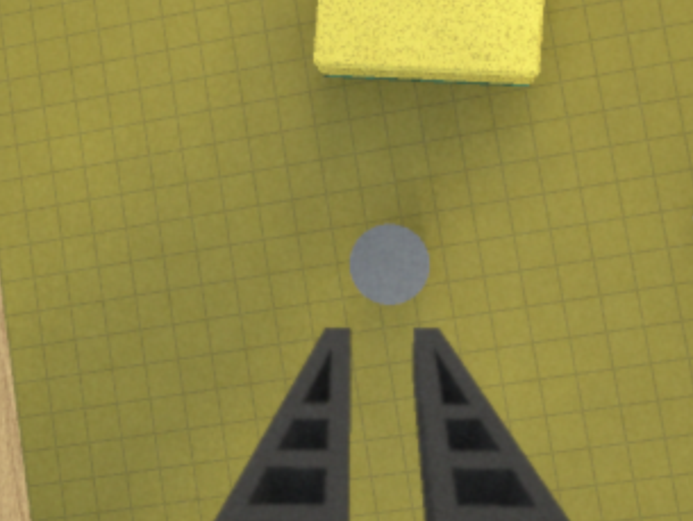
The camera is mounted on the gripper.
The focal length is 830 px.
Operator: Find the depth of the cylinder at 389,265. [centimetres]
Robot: 35 cm
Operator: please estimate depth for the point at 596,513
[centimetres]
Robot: 42 cm
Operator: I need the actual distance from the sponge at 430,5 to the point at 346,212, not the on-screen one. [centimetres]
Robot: 11 cm
